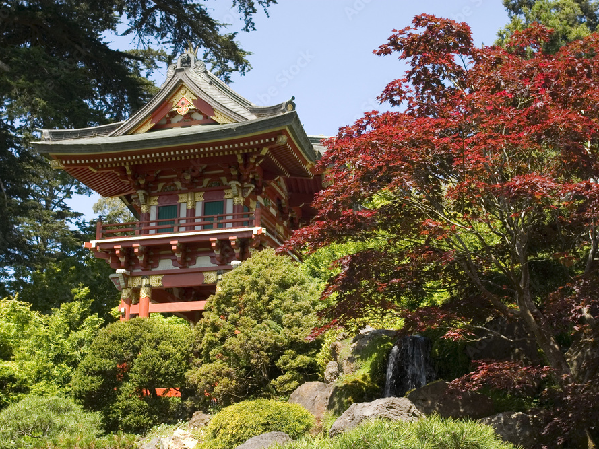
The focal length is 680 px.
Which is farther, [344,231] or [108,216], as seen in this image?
[108,216]

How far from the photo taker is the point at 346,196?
1097 centimetres

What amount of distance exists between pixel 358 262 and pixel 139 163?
1163cm

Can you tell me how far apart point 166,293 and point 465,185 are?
45.2ft

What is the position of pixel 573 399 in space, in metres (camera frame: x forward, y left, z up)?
(9.32, -3.77, -2.41)

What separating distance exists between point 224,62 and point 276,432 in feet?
73.5

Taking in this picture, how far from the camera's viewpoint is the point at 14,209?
24.5m

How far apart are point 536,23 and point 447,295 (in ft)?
20.5

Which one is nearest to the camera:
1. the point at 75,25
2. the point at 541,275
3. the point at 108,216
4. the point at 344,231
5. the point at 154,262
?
the point at 344,231

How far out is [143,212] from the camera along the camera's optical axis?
70.0 ft

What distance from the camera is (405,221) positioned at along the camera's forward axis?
1136 cm

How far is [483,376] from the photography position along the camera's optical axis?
1017 cm

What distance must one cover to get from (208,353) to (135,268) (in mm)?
6430

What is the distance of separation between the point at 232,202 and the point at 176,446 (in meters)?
8.61

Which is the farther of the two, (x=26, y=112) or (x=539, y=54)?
(x=26, y=112)

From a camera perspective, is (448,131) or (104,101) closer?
(448,131)

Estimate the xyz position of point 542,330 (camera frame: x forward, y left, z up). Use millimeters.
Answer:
(10315, -3689, -1609)

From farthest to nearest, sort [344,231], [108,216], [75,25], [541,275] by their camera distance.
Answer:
[108,216], [75,25], [541,275], [344,231]

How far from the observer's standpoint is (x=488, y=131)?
1047 centimetres

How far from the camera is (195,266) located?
20.1 m

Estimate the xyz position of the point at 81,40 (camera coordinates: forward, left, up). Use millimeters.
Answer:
(27158, 8615, 7262)

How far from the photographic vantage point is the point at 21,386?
16.3 metres

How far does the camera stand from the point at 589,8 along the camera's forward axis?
105 feet
